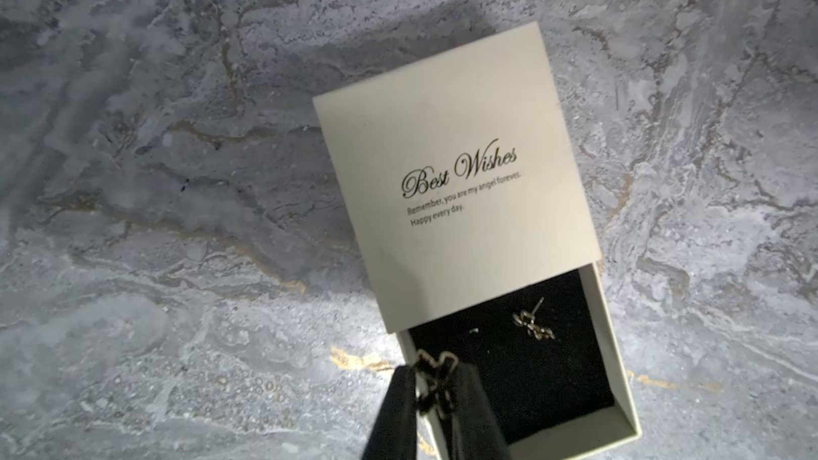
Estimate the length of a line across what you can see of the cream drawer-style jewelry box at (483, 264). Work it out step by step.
Physical span ~ 7.8 cm
Endpoints: (376, 299), (594, 229)
Apparent span = sqrt((594 - 376)**2 + (299 - 229)**2) = 229 px
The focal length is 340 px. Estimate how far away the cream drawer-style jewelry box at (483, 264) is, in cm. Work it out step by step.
Depth = focal length * physical span / apparent span = 340 * 7.8 / 229 = 11.6 cm
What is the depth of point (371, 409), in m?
0.155
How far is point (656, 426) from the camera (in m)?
0.158
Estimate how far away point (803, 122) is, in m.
0.152
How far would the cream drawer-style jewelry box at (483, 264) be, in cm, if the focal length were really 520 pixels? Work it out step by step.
Depth = focal length * physical span / apparent span = 520 * 7.8 / 229 = 17.7 cm
